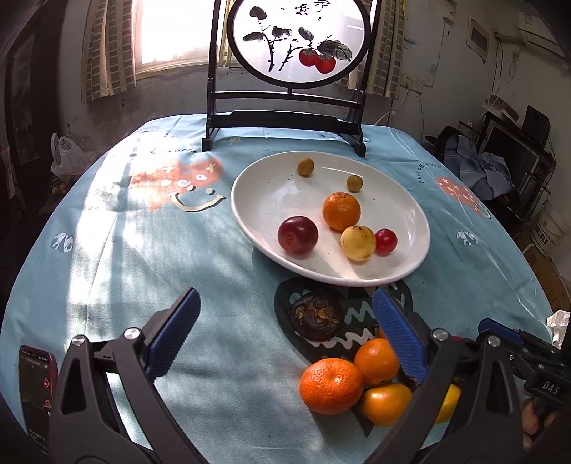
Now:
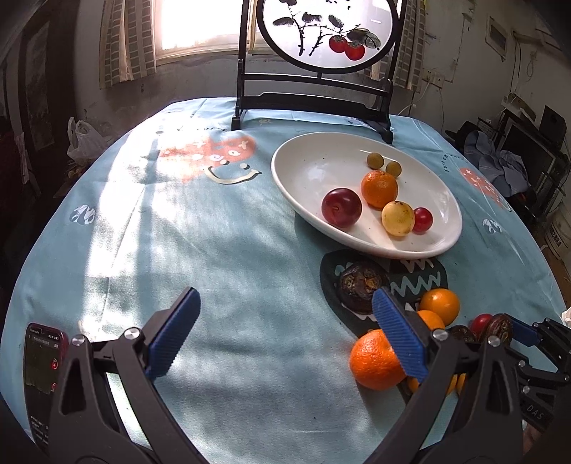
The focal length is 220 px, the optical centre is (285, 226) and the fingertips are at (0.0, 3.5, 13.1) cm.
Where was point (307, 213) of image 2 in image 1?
[260, 245]
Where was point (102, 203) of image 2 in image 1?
[79, 232]
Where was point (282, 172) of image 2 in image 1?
[243, 198]
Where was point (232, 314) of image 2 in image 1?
[192, 341]
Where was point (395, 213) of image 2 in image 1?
[353, 239]
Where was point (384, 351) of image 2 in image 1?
[329, 381]
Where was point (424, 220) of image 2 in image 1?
[387, 242]
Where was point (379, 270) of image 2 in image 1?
[334, 298]
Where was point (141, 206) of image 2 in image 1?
[113, 235]
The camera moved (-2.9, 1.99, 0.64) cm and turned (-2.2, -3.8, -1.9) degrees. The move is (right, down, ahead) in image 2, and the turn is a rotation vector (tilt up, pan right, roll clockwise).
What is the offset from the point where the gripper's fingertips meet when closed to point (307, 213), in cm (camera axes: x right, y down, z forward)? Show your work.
In image 1: (260, 245)
Lens distortion: small
With the camera's turn undone = (260, 245) rotated by (2.2, 3.8, 1.9) degrees = (274, 236)
Parallax in x = 274 - 307 = -33 px
Pixels from centre = 274 - 285 = -11 px
Depth = (focal length * move right - pixels from centre * move ahead) / parallax = (220 * (-2.9) - (-11) * 0.64) / (-33) = (-638 - (-7.04)) / (-33) = -630.96 / (-33) = 19.1 cm
Right of the camera = (x - centre x) * depth / focal length = (307 - 285) * 19.1 / 220 = 1.9 cm
Down from the camera = (y - centre y) * depth / focal length = (213 - 226) * 19.1 / 220 = -1.1 cm
From the fingertips = (right, down, depth) - fingertips = (1.9, -1.1, 19.1) - (0.0, 3.5, 13.1) = (1.9, -4.6, 6.0) cm
Would closing now pinch that exact spot? no
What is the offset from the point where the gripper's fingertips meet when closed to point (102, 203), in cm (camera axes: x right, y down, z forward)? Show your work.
In image 1: (79, 232)
Lens distortion: too large to triangulate
Depth ≈ 20.8 cm
Right of the camera ≈ -23.4 cm
Down from the camera ≈ -2.9 cm
From the fingertips = (right, down, depth) - fingertips = (-23.4, -2.9, 20.8) - (0.0, 3.5, 13.1) = (-23.4, -6.4, 7.7) cm
Would closing now pinch that exact spot? no
